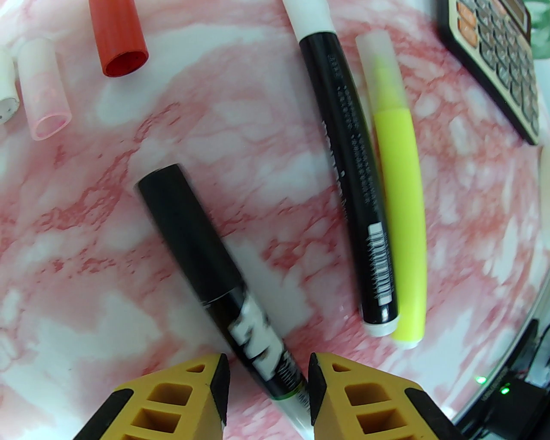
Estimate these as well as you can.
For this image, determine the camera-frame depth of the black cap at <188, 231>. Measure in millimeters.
It's about 75 mm away.
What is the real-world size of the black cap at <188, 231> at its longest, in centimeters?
It's about 4 cm long.
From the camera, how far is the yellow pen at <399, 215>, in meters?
Depth: 0.10 m.
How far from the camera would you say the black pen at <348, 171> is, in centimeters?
Maybe 9 cm.
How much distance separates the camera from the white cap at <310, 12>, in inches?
The white cap at <310, 12> sits about 3 in away.
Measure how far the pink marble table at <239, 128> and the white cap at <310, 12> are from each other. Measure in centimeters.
Roughly 5 cm in a straight line.
